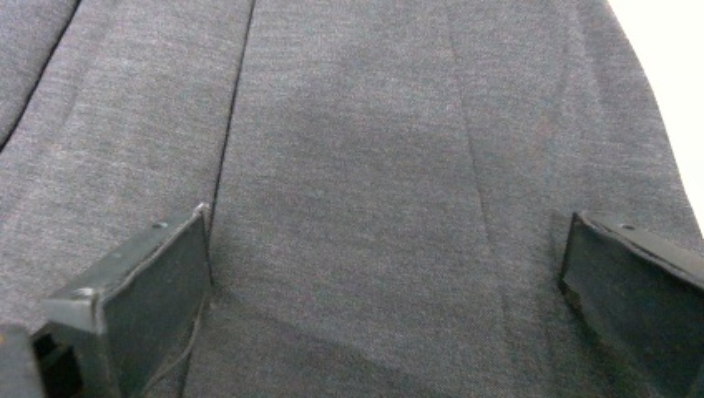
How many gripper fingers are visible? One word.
Two
I'm wondering how far the spot at <97, 332> is from the cloth at <357, 166>.
7.2 cm
What's the distance to the cloth at <357, 166> from the camera position?
10.5 cm
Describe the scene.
Dark grey fabric with long seams or creases fills most of the view. Two dark gripper fingers reach in from the lower left and lower right. A bright white area shows at the upper right edge.
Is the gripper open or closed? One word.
Open
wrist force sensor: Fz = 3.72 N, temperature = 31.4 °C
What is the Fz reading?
The Fz reading is 3.72 N.
